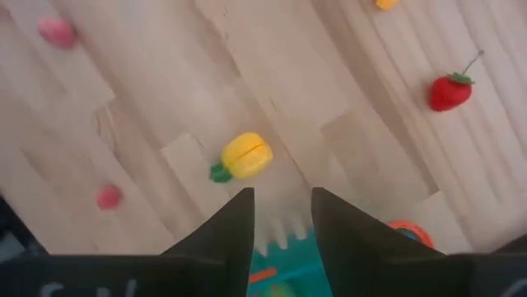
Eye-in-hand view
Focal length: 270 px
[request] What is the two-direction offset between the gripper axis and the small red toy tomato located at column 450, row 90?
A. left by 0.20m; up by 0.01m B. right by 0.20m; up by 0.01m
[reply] B. right by 0.20m; up by 0.01m
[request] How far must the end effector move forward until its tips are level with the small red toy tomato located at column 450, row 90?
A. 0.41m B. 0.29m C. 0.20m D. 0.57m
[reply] C. 0.20m
